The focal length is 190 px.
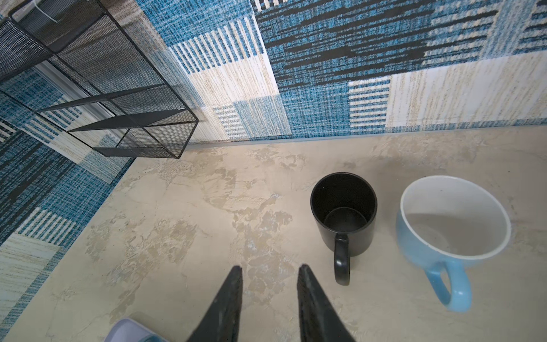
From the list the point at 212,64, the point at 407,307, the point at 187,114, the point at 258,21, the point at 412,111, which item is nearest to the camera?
the point at 407,307

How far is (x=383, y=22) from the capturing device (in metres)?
0.287

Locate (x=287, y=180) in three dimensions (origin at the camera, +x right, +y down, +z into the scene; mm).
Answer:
(37, 22, 417)

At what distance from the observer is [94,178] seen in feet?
2.175

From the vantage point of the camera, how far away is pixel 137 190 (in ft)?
1.953

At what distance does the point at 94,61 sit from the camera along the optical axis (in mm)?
501

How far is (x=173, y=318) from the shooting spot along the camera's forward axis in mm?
335

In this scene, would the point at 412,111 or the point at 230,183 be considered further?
the point at 230,183

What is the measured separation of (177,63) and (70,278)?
562 mm

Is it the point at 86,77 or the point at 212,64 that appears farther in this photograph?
the point at 86,77

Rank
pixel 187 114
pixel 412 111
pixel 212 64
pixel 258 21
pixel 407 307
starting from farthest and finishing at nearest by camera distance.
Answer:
1. pixel 187 114
2. pixel 212 64
3. pixel 412 111
4. pixel 258 21
5. pixel 407 307

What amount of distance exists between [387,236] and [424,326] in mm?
103

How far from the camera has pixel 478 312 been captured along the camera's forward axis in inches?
8.65

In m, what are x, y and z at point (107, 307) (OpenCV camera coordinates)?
(-0.335, 0.265, 0.396)

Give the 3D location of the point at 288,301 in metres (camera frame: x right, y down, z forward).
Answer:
(0.028, 0.185, 0.290)

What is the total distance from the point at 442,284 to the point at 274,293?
0.706 feet

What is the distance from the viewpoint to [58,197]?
1.924 feet

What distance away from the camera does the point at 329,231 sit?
0.238 meters

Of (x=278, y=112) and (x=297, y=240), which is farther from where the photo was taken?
(x=278, y=112)

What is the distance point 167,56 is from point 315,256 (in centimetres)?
49.5

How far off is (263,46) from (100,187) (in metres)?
0.723

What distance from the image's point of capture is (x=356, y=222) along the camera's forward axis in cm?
31.5

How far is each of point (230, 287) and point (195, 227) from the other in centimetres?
39.7
